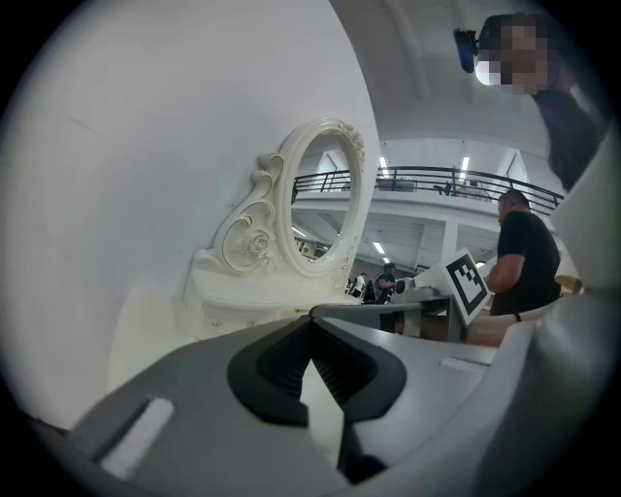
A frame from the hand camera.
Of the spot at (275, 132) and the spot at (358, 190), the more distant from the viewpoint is the spot at (358, 190).
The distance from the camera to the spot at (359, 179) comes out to 72 cm.
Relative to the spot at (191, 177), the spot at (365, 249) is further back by 519 cm.
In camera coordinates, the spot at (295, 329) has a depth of 9 cm.
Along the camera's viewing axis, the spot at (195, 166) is 24 cm out.
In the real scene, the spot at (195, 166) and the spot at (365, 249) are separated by 571 cm, point to point.
